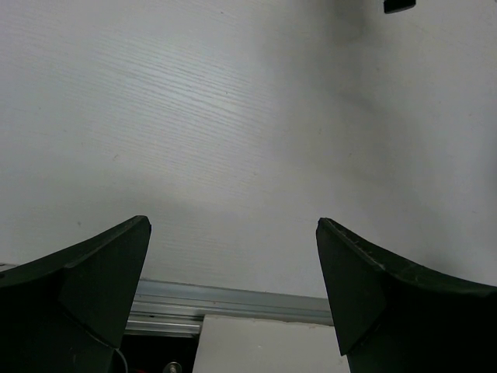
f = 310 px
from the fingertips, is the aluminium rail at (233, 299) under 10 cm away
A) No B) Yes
A
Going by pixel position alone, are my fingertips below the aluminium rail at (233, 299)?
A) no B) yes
A
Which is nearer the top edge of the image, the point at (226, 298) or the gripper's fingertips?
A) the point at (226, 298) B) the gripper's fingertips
B
